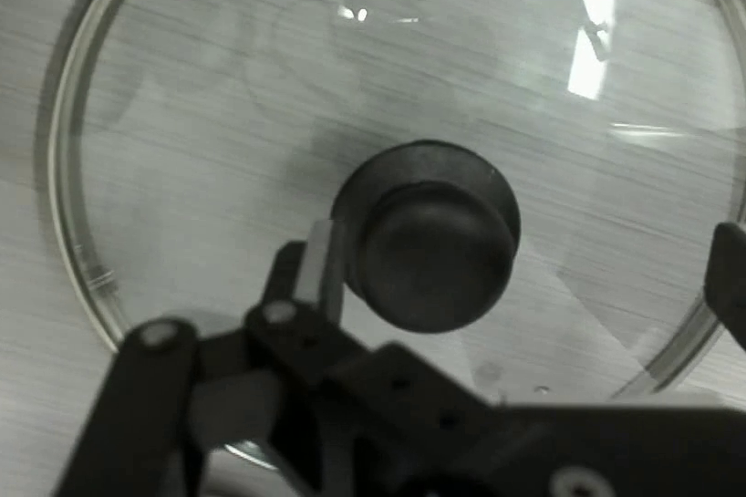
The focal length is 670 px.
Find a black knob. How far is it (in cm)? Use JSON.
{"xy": [426, 215], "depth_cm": 17.5}
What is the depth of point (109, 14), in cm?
21.7
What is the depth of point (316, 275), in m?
0.130
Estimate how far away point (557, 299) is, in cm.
25.5
